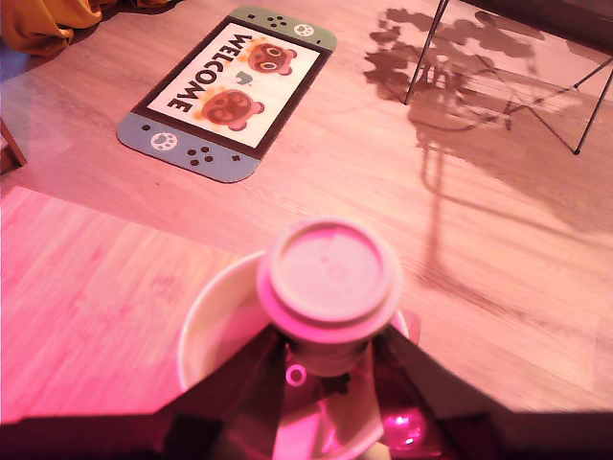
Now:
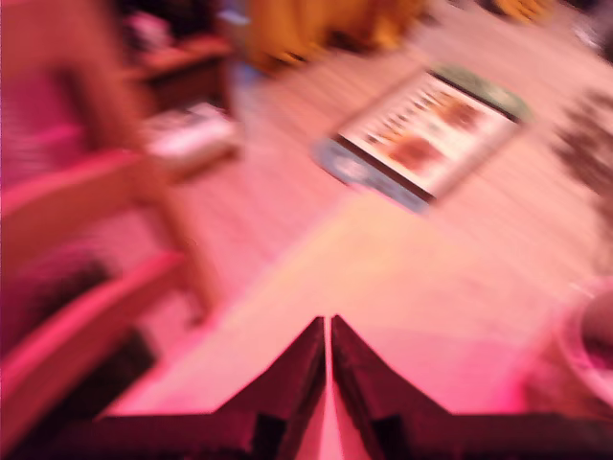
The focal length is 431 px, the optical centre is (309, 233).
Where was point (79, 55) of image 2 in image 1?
out of view
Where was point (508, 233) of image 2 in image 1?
[340, 168]
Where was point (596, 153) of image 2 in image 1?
[403, 69]
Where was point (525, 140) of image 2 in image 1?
[336, 70]
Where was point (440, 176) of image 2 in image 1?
[262, 127]
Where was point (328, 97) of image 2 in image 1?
[121, 67]
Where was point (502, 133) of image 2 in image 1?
[314, 68]
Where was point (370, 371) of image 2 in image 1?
on the gripper
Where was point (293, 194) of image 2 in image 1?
[105, 187]
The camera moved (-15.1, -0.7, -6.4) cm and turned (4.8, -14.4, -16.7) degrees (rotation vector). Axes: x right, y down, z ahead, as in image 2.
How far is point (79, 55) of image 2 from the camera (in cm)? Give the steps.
In image 1: out of view, so can't triangulate
Depth ~ 30.6 cm
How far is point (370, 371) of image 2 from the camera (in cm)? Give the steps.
In image 1: it moves with the camera, so can't triangulate
Depth ~ 9.2 cm
